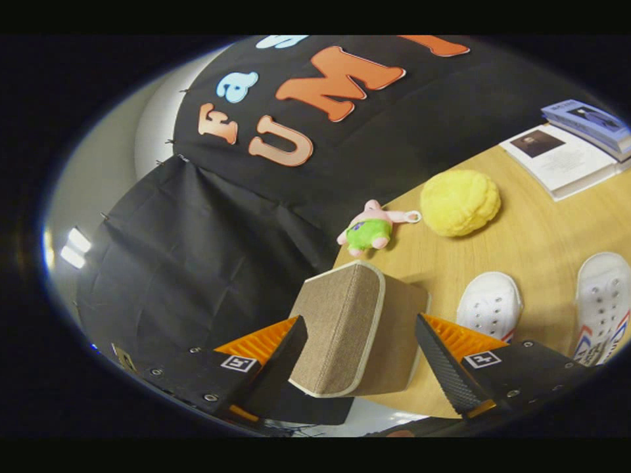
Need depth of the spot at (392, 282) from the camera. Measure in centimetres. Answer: About 27.5 centimetres
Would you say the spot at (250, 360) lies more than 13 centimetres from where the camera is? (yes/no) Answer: No
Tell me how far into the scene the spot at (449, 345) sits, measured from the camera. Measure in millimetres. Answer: About 80 millimetres
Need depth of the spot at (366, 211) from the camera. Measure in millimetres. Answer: About 577 millimetres
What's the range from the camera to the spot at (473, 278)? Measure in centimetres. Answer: About 22.4 centimetres
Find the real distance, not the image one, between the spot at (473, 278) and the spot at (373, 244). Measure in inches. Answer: About 12.2 inches
